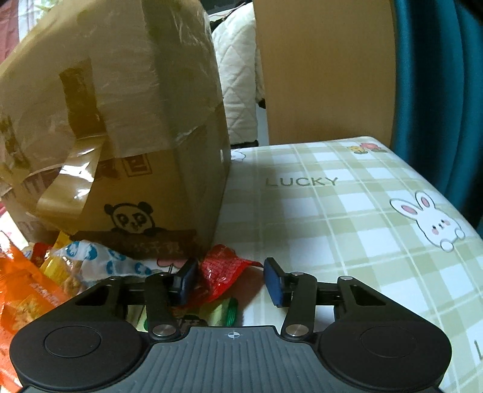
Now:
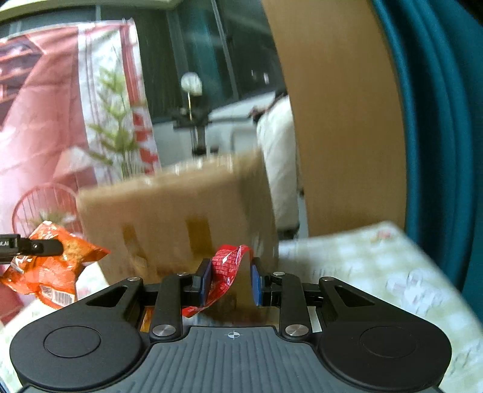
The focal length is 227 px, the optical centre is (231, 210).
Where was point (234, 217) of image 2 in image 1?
[133, 45]
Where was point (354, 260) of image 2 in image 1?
[338, 168]
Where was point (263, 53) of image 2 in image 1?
out of view
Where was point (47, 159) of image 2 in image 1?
out of view
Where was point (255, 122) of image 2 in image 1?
[210, 32]
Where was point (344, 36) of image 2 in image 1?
out of view
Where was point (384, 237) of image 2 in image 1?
[370, 149]
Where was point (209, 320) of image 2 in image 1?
[112, 254]
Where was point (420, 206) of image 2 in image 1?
[413, 122]
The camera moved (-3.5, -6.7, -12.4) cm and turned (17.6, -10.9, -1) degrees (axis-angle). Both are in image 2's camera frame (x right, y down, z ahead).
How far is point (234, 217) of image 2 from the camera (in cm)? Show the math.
In image 1: (133, 45)
Lens distortion: too large to triangulate
Depth ~ 24.8 cm
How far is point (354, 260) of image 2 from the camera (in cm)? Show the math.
In image 1: (338, 168)
Lens distortion: too large to triangulate
Depth ~ 38.3 cm
